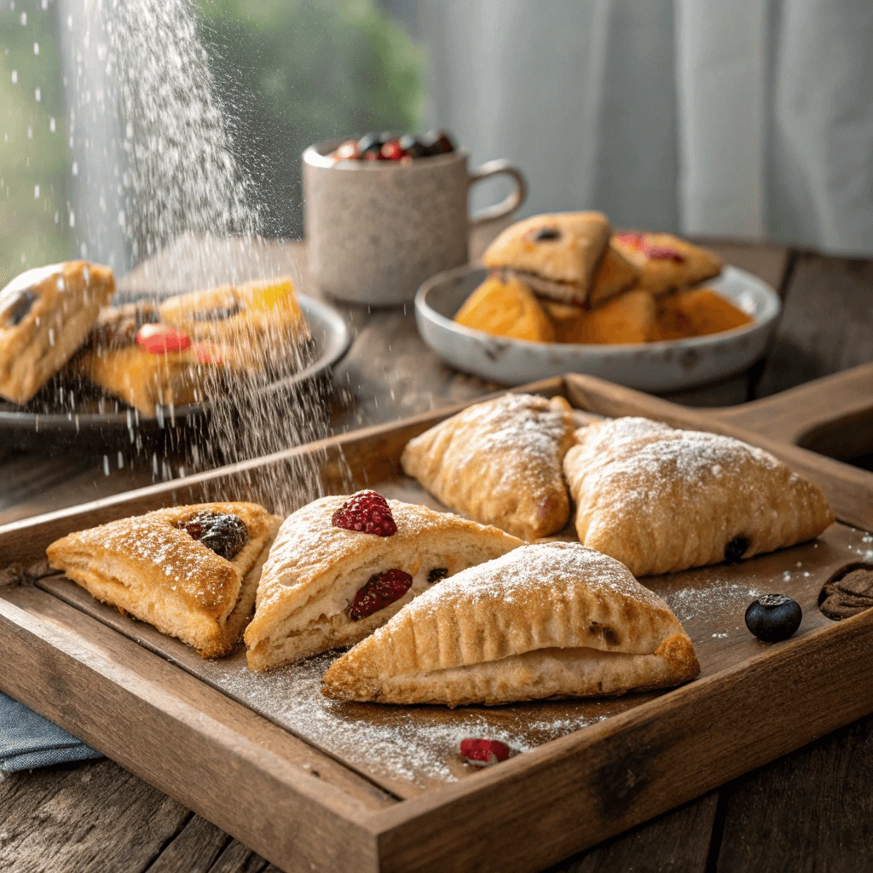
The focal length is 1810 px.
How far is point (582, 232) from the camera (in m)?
0.87
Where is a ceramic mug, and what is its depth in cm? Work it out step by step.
Position in the image: (392, 220)
Endpoints: (306, 241), (526, 187)
Size in pixels = √((526 - 306)² + (241 - 187)²) = 227 px
Physical size ≈ 11.9 cm
Depth = focal length × physical size / size in pixels = 1810 × 11.9 / 227 = 94.9 cm
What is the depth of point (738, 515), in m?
0.65
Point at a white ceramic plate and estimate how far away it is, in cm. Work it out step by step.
Position in the image: (596, 359)
Endpoints: (421, 332), (766, 343)
Size in pixels = √((766 - 421)² + (343 - 332)²) = 345 px
Physical size ≈ 16.0 cm
Depth = focal length × physical size / size in pixels = 1810 × 16.0 / 345 = 83.9 cm
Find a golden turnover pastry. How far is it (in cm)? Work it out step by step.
Position in the image: (521, 637)
Endpoints: (327, 670), (676, 618)
Size in pixels = √((676 - 327)² + (670 - 618)²) = 353 px
Physical size ≈ 11.2 cm
Depth = focal length × physical size / size in pixels = 1810 × 11.2 / 353 = 57.4 cm
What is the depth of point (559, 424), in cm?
72.3
